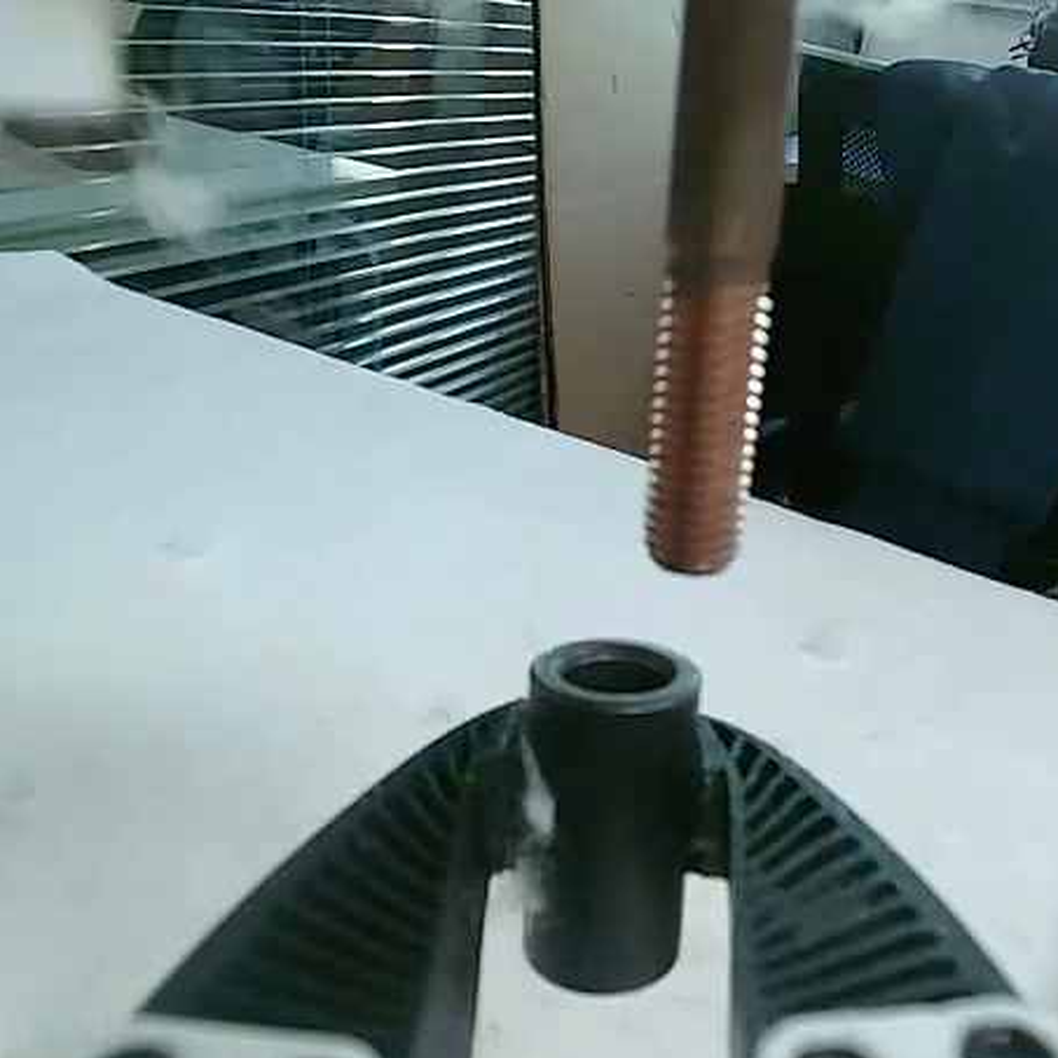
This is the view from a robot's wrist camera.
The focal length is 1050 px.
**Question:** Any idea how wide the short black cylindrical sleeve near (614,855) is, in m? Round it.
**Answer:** 0.02 metres

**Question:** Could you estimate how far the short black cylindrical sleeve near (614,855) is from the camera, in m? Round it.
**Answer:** 0.12 metres

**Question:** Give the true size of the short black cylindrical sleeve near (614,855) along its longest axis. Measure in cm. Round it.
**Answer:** 4 centimetres

